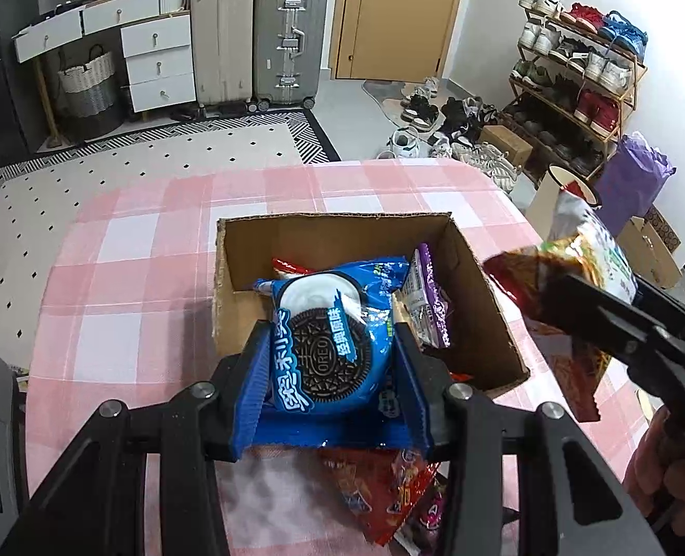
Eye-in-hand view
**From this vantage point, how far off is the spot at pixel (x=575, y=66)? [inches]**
35.7 in

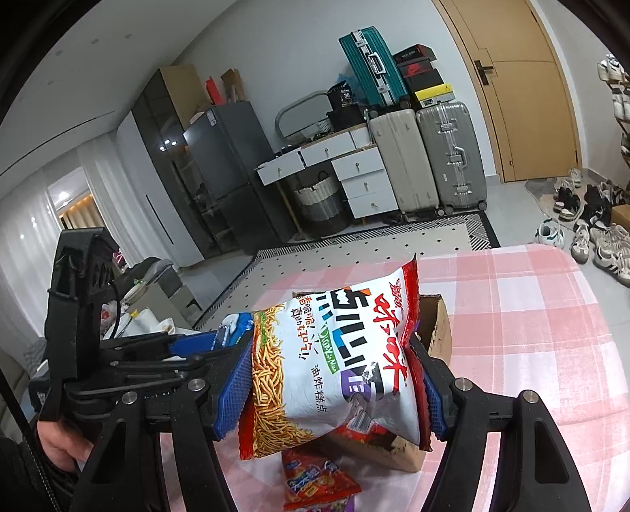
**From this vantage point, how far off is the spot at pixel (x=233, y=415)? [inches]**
2.8 in

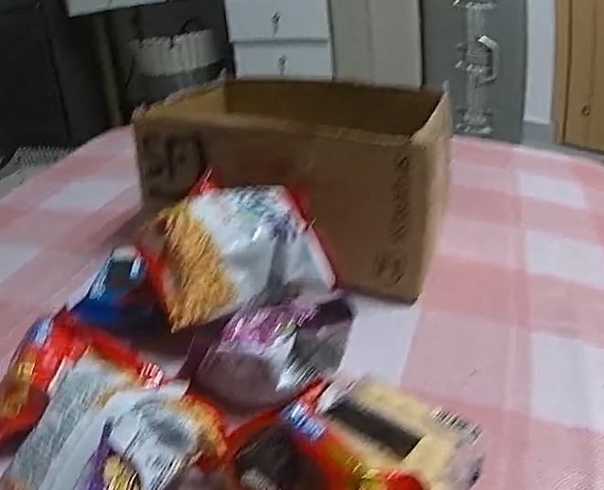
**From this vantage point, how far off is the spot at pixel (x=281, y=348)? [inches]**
9.4 in

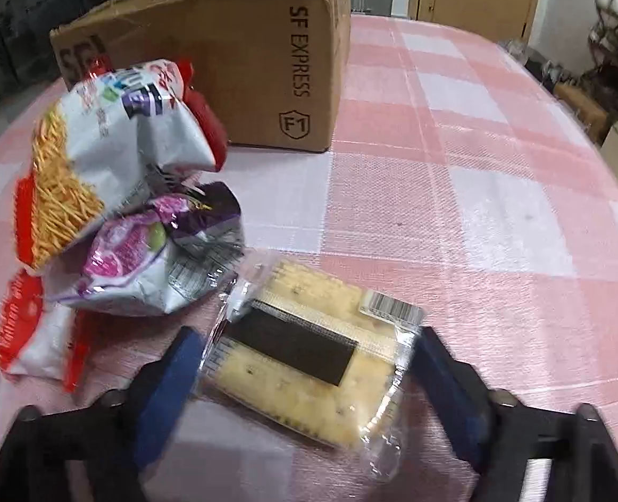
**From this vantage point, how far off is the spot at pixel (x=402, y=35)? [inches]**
13.6 in

